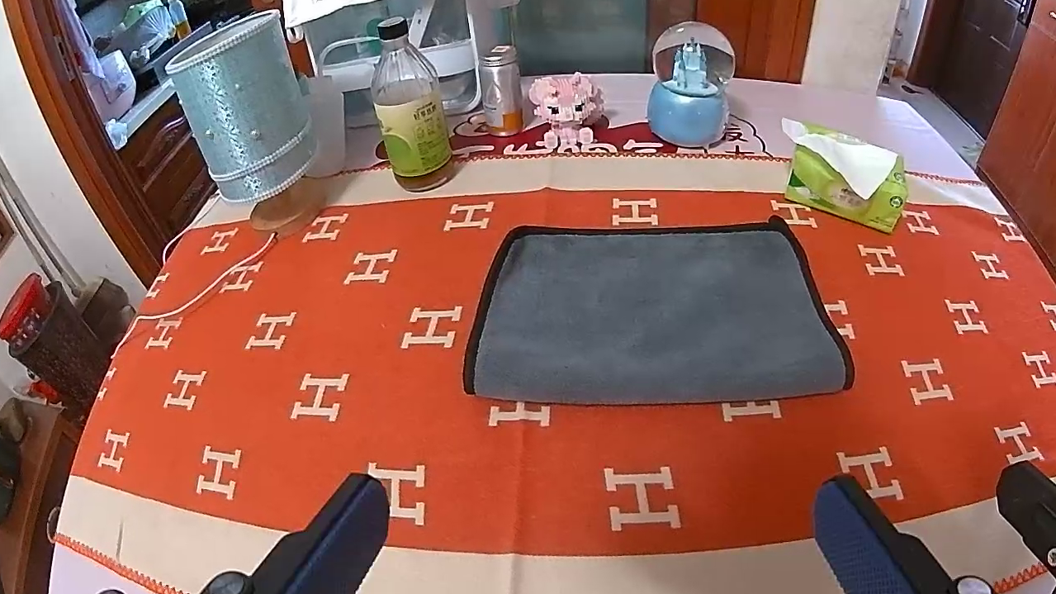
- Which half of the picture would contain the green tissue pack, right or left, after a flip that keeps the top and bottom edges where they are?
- Left
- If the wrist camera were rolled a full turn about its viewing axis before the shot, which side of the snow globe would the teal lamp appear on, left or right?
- Left
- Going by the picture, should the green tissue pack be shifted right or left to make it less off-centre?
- Left
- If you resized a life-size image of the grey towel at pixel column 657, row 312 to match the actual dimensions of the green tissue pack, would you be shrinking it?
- Yes
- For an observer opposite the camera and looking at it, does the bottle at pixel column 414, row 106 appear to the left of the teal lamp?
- Yes
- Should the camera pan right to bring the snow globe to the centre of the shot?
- Yes
